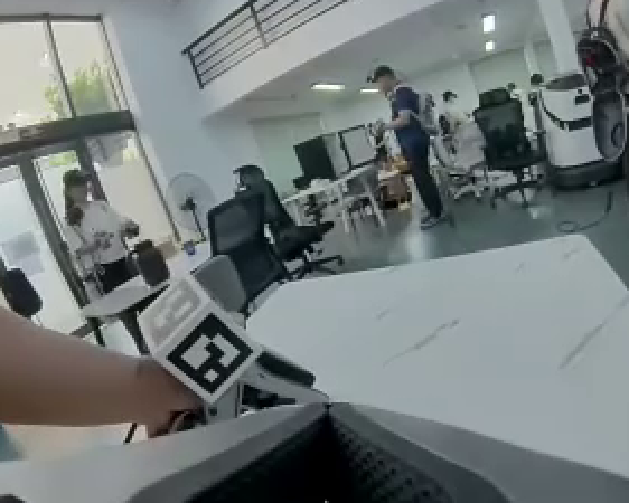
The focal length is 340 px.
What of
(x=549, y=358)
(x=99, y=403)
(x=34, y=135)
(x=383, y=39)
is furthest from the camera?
(x=383, y=39)

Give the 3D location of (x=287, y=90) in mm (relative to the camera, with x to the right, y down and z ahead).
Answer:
(-503, -2890, 5721)

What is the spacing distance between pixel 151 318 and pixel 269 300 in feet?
1.837

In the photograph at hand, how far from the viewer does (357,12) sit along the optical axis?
12.567 feet

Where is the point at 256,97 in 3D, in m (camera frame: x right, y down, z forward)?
(-1.027, -2.669, 5.527)

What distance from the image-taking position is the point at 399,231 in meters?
3.615

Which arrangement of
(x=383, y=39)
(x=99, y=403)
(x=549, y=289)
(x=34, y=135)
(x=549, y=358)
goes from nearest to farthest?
(x=99, y=403) → (x=549, y=358) → (x=549, y=289) → (x=34, y=135) → (x=383, y=39)

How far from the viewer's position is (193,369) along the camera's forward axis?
259mm

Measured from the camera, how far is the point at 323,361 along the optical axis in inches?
20.24

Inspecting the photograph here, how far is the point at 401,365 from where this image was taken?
0.434 meters

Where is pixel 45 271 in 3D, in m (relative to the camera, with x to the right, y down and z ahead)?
(-3.342, 0.265, 3.634)

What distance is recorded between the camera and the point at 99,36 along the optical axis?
436.4 cm

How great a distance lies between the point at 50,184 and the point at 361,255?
4024mm

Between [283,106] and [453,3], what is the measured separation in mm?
4243

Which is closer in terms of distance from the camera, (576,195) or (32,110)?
(576,195)

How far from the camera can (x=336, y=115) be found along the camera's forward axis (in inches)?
270.71

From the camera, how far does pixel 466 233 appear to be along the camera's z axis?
2.839 m

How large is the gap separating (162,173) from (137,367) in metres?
5.330

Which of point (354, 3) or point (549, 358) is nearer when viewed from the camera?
point (549, 358)

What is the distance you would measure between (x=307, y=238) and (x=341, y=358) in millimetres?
2286

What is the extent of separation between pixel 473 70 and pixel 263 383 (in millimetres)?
8376

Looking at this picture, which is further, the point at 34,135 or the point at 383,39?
the point at 383,39

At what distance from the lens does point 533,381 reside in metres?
0.316
